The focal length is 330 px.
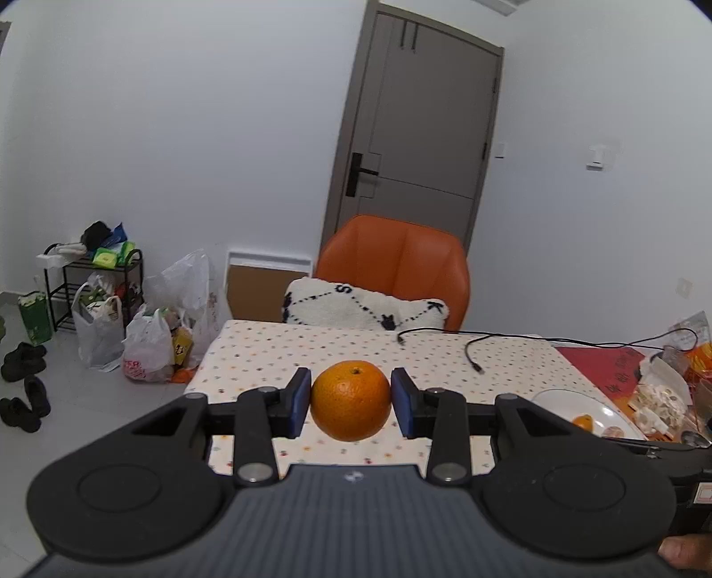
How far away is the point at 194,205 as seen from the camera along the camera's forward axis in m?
1.544

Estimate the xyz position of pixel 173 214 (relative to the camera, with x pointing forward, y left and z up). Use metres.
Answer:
(1.534, 0.954, 0.438)

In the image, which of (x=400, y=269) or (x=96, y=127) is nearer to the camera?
(x=400, y=269)

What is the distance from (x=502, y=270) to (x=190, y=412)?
1.719 meters

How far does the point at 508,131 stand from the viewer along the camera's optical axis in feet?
5.009

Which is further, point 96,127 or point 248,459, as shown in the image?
point 96,127

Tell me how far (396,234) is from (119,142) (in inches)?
61.18

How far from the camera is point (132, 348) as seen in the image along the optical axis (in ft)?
3.912

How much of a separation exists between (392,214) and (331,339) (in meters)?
1.341

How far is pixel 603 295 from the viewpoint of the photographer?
3.157ft

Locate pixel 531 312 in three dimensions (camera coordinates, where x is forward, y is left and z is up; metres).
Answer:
(1.350, -0.806, -0.066)

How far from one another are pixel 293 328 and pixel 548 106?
156.6 centimetres

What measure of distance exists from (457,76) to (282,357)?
184.3 centimetres

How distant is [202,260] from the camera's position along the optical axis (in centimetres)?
146.9

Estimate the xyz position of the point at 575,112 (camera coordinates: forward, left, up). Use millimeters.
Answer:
(1042, -975, 816)

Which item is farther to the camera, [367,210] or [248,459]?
[367,210]

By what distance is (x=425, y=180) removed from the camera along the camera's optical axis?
5.664 feet

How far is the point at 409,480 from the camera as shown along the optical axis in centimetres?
5.7

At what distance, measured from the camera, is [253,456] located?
6.6 centimetres

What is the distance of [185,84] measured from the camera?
128.5cm

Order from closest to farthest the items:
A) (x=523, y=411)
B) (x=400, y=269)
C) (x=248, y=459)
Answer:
1. (x=248, y=459)
2. (x=523, y=411)
3. (x=400, y=269)

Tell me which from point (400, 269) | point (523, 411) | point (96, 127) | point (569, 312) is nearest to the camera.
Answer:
point (523, 411)

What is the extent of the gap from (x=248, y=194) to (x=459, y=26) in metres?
1.600
